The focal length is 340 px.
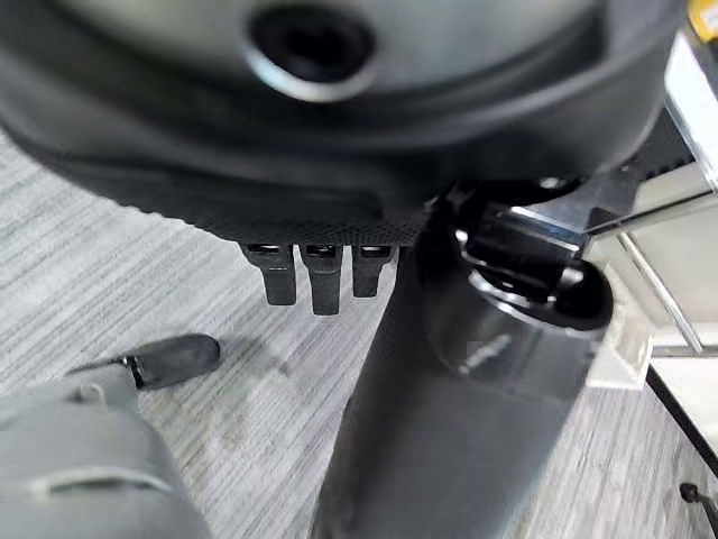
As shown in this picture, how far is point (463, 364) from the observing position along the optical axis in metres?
0.077

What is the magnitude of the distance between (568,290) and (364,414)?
0.212ft

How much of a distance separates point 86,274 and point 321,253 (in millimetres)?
545

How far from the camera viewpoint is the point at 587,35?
4.5 cm

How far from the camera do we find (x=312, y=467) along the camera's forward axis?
2.015ft

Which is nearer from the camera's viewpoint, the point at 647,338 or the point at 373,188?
the point at 373,188

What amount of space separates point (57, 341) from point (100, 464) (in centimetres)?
39.1

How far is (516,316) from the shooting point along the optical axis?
0.071 meters

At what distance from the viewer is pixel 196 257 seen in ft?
1.831

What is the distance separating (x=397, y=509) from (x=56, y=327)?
0.586 m

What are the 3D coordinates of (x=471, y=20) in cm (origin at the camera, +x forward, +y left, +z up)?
(4.5, -1.3, 3.4)

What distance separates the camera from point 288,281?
15.4 centimetres

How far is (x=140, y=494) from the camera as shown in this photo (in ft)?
0.677

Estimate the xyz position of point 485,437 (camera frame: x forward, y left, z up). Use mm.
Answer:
(84, -27, -38)

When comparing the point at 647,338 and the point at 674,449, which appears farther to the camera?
the point at 674,449

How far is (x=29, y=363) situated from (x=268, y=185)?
0.609 meters

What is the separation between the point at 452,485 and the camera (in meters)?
0.092

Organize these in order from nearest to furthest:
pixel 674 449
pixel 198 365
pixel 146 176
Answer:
pixel 146 176, pixel 198 365, pixel 674 449

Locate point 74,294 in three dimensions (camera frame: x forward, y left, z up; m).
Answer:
(0.485, 0.429, -0.019)

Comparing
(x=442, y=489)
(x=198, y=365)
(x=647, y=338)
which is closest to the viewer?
(x=442, y=489)

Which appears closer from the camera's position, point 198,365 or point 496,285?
point 496,285

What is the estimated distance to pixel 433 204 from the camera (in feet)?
0.242

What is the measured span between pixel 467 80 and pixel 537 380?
62mm
